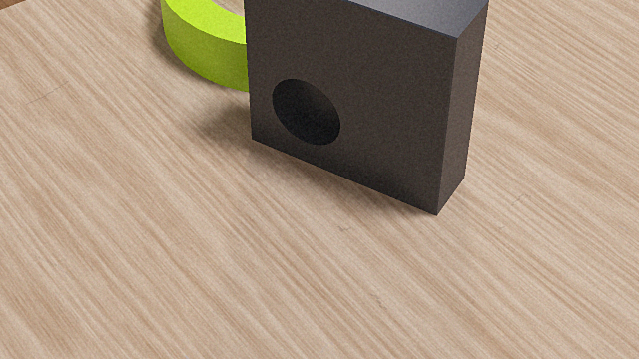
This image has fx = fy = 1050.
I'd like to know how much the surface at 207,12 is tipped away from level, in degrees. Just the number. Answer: 0
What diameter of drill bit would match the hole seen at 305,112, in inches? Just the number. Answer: 1.1
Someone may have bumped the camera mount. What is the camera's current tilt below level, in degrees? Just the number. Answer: 45
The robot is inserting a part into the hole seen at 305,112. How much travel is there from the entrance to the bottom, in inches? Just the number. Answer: 0.4
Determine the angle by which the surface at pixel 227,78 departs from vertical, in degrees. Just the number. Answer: 0
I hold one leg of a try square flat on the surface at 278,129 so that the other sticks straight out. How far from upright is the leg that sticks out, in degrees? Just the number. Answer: 89
